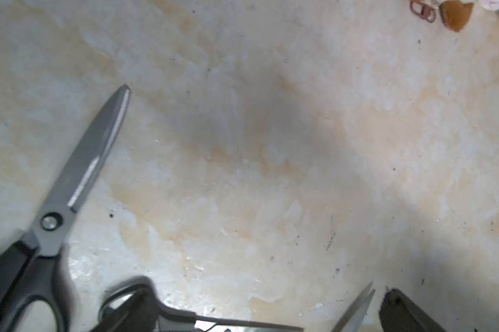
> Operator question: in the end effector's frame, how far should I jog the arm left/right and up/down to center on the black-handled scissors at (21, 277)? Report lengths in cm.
left 13.8; down 2.3
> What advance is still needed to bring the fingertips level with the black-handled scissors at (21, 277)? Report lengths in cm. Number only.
2.8
